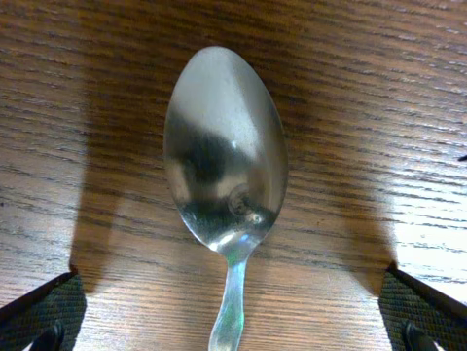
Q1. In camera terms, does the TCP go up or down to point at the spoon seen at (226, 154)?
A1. up

